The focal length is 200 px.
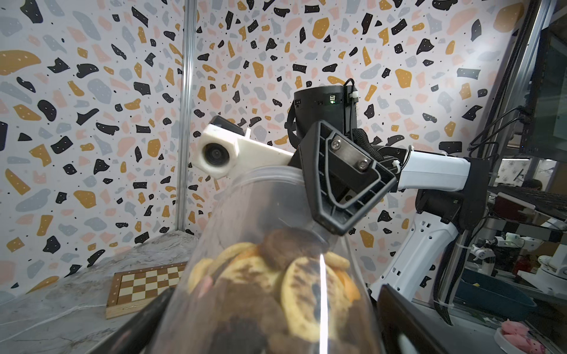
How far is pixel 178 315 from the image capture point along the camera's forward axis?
0.07 meters

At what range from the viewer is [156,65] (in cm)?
67.2

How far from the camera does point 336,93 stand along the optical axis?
201mm

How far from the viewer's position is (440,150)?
23.76 inches

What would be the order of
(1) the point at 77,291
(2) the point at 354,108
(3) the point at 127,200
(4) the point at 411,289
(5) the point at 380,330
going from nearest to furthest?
(5) the point at 380,330 → (2) the point at 354,108 → (4) the point at 411,289 → (1) the point at 77,291 → (3) the point at 127,200

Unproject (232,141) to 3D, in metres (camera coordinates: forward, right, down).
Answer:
(0.157, -0.038, -0.032)

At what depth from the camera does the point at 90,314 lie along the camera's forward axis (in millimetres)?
430

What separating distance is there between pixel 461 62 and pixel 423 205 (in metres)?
0.46

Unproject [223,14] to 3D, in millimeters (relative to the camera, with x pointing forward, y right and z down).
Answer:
(741, -213, -595)

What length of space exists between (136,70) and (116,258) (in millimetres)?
556

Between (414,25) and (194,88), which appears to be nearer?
(414,25)

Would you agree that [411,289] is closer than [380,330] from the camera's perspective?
No

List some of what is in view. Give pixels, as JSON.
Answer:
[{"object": "cookies", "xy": [276, 281]}]

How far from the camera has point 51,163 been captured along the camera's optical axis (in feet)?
1.58

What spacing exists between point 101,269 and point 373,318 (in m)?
0.76

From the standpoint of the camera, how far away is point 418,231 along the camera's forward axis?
395 mm

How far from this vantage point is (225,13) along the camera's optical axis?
29.05 inches

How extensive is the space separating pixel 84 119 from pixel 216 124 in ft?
1.98
